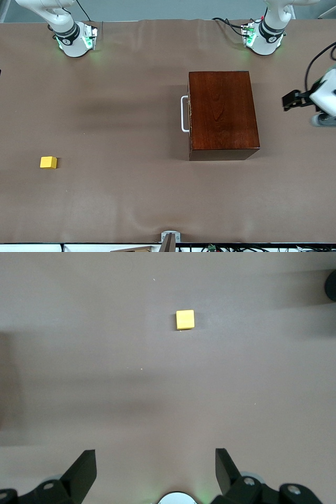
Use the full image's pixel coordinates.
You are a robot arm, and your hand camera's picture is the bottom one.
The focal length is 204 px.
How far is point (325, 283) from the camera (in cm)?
60.0
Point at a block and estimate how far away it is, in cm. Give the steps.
Pixel: (184, 319)
Endpoints: (184, 309), (185, 329)
Size in pixels = sqrt((185 - 184)^2 + (329 - 309)^2) = 20 px
True size ≈ 5.6 cm
Distance from the camera = focal length * true size / size in pixels = 204 * 5.6 / 20 = 57.1 cm
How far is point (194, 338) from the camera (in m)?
0.638
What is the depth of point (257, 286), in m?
0.607
